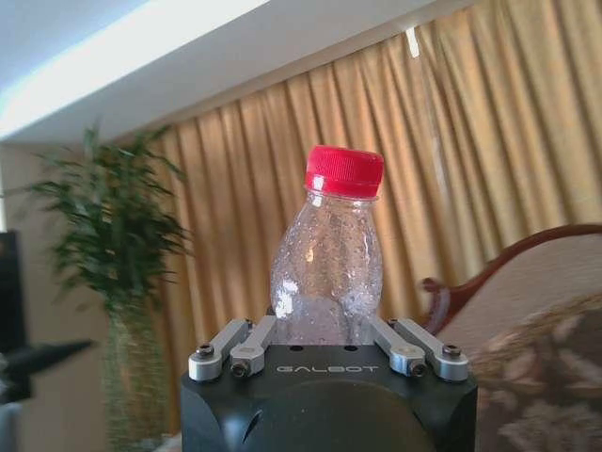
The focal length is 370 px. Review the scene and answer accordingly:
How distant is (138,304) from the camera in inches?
79.33

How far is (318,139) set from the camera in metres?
2.287

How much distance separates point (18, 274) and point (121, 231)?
0.782 m

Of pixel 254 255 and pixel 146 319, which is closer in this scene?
pixel 146 319

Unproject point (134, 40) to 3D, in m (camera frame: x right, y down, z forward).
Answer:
(-0.822, -0.948, 1.840)

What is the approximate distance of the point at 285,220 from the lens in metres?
2.319

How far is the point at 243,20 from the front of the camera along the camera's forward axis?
1645 mm

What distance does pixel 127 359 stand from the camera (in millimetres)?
1890

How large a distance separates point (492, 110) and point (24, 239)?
2896mm

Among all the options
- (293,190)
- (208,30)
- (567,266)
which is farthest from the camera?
(293,190)

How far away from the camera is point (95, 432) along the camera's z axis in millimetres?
2487

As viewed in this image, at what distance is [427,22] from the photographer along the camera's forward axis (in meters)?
2.079

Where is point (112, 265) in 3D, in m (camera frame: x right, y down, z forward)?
(-0.961, 0.192, 1.907)

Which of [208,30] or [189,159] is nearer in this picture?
[208,30]

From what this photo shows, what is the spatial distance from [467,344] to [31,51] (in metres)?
2.523

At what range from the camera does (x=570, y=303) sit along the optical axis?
1.122 meters

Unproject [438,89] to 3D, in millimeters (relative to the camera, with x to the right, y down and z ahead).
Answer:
(788, -769, 2039)

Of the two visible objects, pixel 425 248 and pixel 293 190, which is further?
pixel 293 190

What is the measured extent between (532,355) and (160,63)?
200.9 centimetres

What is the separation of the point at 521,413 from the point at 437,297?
518 millimetres

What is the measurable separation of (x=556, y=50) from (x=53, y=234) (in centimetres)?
319.9

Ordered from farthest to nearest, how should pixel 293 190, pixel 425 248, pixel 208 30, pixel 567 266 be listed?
pixel 293 190 > pixel 425 248 > pixel 208 30 > pixel 567 266

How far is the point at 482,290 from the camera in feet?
4.727
